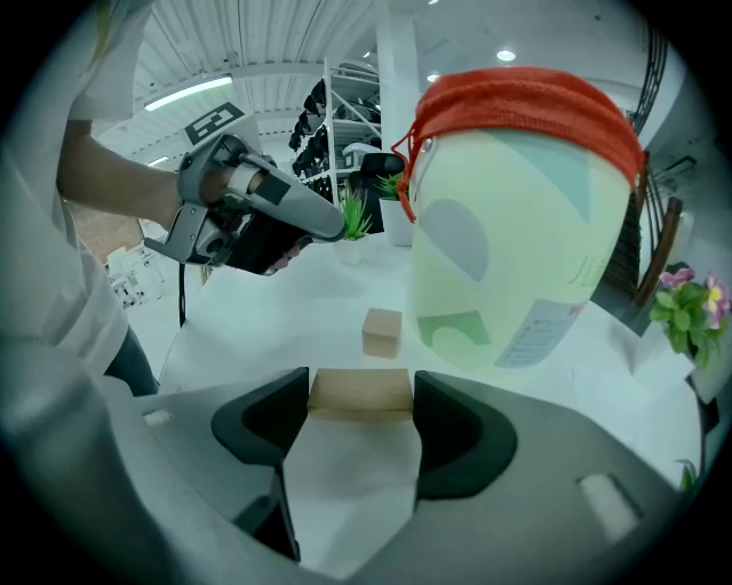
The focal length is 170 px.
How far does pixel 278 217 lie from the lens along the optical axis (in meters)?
0.127

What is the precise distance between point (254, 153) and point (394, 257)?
0.864 feet

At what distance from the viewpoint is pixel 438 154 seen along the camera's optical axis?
8.5 centimetres

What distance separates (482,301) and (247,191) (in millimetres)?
189

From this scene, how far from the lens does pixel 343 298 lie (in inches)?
8.59

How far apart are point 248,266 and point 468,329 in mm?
202

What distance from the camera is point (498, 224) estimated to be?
7.2cm

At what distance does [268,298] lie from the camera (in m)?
0.222

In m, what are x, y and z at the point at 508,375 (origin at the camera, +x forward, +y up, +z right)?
(0.108, -0.072, 0.119)

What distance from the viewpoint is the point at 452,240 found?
3.86 inches

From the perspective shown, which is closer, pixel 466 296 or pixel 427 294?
pixel 466 296

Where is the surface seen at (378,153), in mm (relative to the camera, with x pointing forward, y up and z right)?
(1081, 984, 107)

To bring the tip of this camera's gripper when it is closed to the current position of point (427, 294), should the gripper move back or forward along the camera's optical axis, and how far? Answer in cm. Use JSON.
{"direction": "forward", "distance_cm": 2.8}

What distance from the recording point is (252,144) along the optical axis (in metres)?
0.120

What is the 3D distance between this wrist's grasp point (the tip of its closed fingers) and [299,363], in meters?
0.062

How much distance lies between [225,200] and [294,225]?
0.071 m

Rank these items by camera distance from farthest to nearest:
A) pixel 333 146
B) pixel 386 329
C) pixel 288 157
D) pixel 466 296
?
pixel 288 157
pixel 333 146
pixel 386 329
pixel 466 296

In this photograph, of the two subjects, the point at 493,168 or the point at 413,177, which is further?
the point at 413,177

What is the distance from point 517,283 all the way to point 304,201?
15.4 cm

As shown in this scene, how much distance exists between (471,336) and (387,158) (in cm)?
140.1

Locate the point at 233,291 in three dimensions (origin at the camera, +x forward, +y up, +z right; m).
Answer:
(0.239, -0.007, -0.207)

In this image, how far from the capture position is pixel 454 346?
122mm

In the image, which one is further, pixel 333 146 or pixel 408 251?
pixel 333 146

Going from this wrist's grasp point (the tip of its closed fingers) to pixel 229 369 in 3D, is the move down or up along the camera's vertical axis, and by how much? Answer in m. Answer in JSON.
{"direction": "down", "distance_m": 0.024}

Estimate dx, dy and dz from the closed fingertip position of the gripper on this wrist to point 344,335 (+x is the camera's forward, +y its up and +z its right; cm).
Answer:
(6.1, 0.6, -1.2)

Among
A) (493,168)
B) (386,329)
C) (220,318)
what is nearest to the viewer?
(493,168)

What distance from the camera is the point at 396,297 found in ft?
0.708
